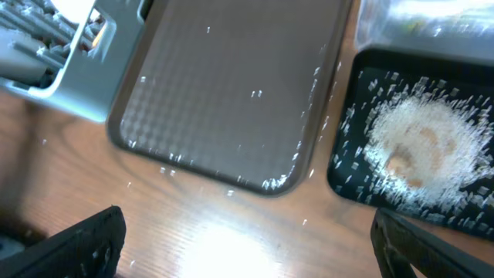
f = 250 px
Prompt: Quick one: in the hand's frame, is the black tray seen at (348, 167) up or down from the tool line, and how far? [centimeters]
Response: down: 9.0 centimeters

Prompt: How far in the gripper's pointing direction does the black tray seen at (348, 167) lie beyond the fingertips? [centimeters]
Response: 19.4 centimeters

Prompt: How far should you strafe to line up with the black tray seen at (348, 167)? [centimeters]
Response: right: 12.7 centimeters

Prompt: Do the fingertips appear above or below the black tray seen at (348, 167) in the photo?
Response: below

